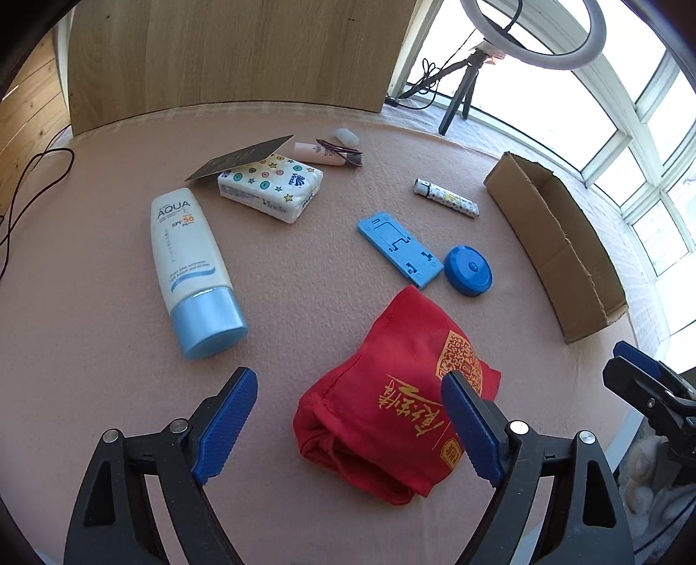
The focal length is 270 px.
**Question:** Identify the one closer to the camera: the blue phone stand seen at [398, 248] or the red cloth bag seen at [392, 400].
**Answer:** The red cloth bag

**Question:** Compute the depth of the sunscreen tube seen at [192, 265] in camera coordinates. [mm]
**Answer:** About 145 mm

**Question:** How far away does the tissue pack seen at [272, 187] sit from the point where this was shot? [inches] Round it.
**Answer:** About 7 in

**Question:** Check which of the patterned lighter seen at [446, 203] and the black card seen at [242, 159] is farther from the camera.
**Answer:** The patterned lighter

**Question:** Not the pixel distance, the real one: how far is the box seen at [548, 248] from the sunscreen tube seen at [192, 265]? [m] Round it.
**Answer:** About 0.35 m

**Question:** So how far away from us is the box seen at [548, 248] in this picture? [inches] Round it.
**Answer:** About 10 in

